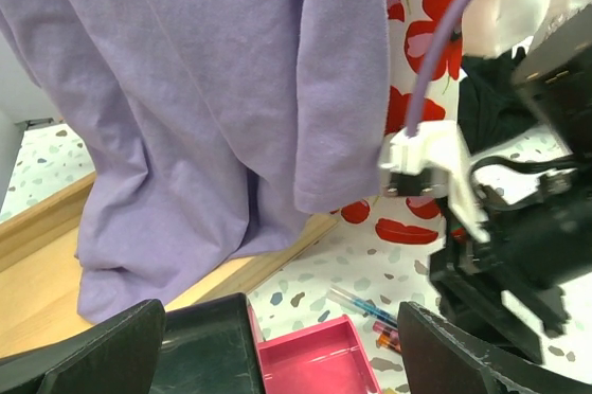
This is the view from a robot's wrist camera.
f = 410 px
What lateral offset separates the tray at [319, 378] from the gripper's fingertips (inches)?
0.8 right
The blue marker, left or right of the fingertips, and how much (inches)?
1.8 right
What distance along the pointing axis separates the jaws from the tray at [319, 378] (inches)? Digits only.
1.9
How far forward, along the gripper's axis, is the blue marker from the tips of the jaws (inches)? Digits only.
6.4
